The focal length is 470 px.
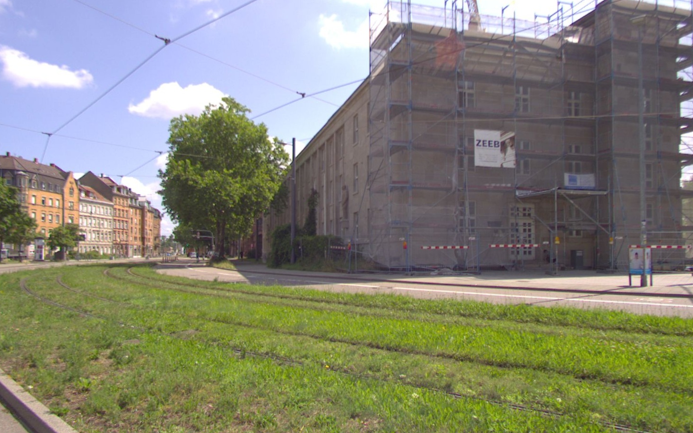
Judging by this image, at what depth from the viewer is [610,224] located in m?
23.5

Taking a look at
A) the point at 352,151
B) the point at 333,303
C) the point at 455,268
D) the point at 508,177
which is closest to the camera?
the point at 333,303

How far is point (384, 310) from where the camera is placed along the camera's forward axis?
1177 centimetres

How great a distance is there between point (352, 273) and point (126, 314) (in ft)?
50.4

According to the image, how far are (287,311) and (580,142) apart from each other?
979 inches

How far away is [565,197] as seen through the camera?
2519cm

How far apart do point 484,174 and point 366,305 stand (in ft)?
55.3

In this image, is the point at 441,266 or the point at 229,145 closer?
the point at 441,266

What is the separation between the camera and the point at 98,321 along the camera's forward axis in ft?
31.6

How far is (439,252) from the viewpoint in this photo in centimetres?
2412

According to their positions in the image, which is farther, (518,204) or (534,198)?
(518,204)

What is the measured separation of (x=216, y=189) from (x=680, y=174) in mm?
34997

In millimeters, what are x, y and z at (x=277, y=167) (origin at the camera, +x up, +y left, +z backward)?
(5291, 7678, -52777)

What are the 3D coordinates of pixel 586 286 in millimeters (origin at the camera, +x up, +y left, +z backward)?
(-2376, -8365, -16670)

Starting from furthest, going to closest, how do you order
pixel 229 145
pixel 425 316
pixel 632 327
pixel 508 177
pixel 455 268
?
pixel 229 145, pixel 508 177, pixel 455 268, pixel 425 316, pixel 632 327

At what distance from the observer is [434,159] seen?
2622 cm

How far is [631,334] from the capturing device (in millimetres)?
7678

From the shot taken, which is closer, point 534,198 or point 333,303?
point 333,303

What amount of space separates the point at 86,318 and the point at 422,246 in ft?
60.5

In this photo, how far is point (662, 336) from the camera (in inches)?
295

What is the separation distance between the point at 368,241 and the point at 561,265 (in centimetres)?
1169

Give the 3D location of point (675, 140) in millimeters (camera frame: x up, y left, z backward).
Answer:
(4414, -19678, -29156)

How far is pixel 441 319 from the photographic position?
31.5ft
